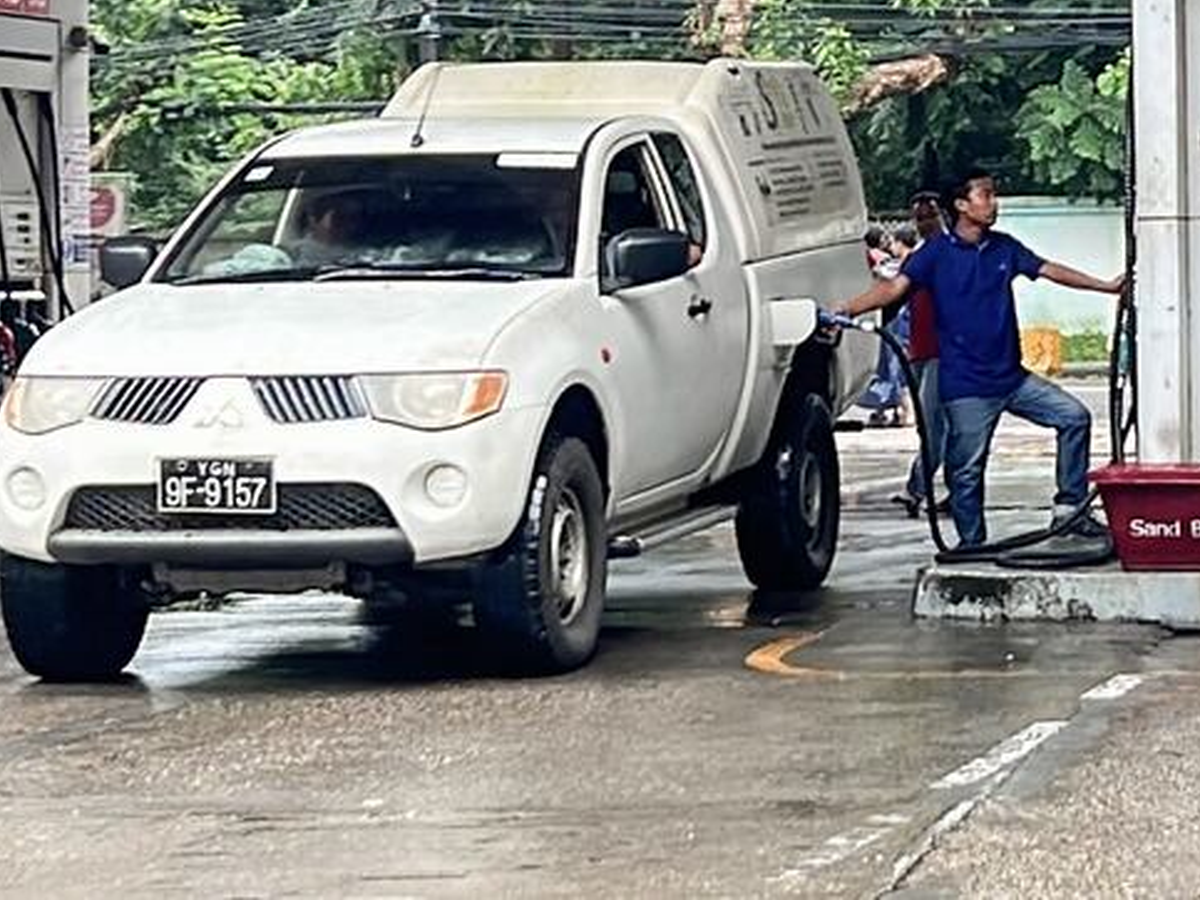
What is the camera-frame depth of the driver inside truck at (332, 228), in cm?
1213.3
